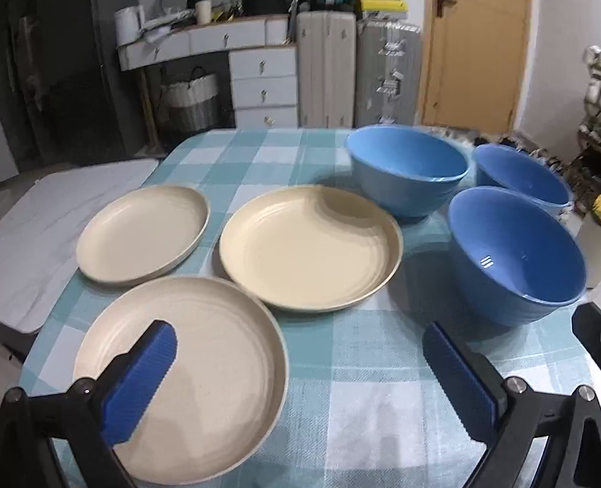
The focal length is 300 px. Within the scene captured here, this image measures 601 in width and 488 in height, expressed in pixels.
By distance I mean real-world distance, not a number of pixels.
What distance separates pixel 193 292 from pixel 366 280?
7.03 inches

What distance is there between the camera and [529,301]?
17.5 cm

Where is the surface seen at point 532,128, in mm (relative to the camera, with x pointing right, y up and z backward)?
(1862, 908, -1669)

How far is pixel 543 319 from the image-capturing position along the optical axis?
24.5cm

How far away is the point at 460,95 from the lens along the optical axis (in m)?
1.769

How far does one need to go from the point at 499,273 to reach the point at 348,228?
200mm

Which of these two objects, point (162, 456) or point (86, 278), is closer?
point (162, 456)

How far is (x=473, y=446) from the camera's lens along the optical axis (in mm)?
166

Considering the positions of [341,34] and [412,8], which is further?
[412,8]

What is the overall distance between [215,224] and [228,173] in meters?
0.139

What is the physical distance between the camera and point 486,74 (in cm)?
162.0

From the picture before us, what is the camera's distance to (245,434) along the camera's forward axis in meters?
0.184

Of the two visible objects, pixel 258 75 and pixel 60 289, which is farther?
pixel 258 75

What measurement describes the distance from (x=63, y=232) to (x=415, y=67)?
5.325ft

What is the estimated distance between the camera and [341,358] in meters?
0.241

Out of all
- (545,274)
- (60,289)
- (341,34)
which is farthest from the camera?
(341,34)

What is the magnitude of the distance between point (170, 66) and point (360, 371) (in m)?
2.135

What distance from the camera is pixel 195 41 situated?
1.170 m

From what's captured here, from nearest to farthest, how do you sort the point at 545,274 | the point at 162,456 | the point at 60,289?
the point at 162,456, the point at 545,274, the point at 60,289

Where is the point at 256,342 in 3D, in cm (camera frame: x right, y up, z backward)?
(-3.8, -8.6, -24.6)

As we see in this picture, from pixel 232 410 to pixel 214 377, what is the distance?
34mm

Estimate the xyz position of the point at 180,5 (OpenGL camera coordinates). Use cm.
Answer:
(-76.3, 150.7, -129.3)

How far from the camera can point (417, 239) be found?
35.2cm
